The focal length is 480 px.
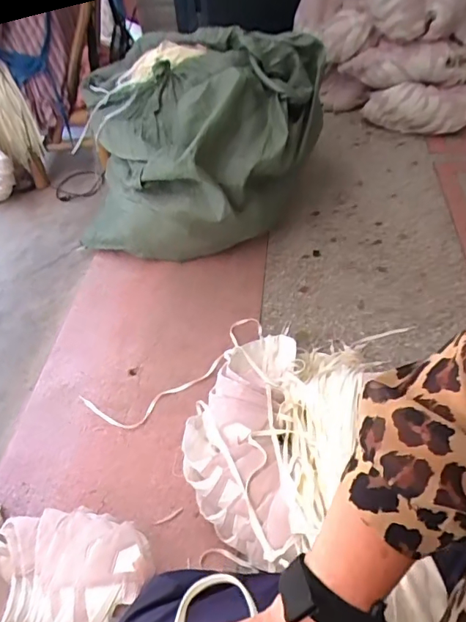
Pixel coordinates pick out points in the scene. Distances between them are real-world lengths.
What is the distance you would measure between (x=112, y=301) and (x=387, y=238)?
81.2 cm

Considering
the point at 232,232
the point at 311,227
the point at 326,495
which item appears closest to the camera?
the point at 326,495

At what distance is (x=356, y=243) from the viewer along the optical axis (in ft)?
4.61

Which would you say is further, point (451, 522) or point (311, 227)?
point (311, 227)

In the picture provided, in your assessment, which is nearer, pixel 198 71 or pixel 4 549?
pixel 4 549

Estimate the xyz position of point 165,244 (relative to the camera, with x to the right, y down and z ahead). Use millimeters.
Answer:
(-183, -181, 1309)

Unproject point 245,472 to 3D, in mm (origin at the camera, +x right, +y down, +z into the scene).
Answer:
(20, 261, 777)

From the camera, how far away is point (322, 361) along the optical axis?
41.39 inches

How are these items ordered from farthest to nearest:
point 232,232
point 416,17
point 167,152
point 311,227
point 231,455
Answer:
point 416,17 → point 311,227 → point 232,232 → point 167,152 → point 231,455

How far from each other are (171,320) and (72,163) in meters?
0.86

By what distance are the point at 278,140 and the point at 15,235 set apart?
37.69 inches

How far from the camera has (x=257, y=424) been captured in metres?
0.86

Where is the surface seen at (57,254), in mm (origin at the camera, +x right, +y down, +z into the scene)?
(-545, -176, 1492)

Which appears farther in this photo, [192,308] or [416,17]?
[416,17]

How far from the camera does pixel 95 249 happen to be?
4.692ft

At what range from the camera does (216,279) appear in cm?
130.3

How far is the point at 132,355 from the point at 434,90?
1.50m

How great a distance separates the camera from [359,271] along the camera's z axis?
131.2cm

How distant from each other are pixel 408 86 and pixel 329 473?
64.97 inches

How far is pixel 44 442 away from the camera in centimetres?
100.0

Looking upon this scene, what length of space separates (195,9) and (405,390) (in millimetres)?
1749

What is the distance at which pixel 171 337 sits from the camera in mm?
1198

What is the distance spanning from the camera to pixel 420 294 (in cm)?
124.2
